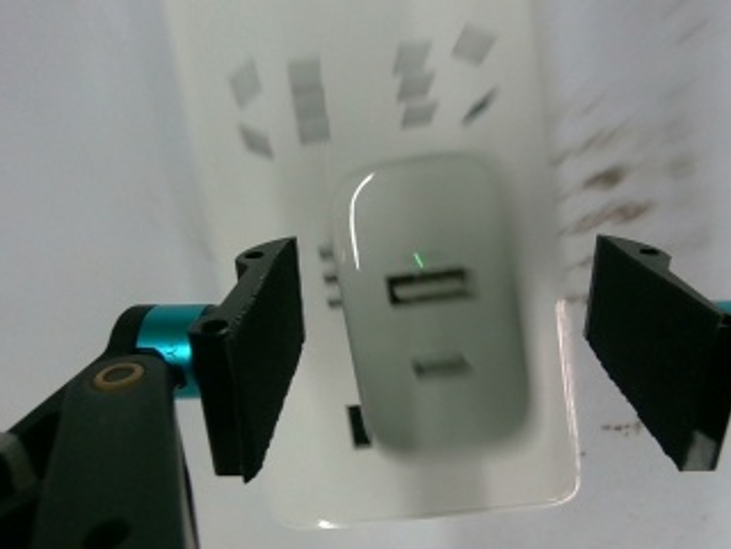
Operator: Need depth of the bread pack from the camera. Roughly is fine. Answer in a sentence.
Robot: I can't see the bread pack here.
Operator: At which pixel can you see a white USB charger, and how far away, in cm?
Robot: <432, 303>, 13 centimeters
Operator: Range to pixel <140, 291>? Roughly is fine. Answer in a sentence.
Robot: Its depth is about 16 centimeters.
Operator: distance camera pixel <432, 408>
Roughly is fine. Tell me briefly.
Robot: About 13 centimeters.
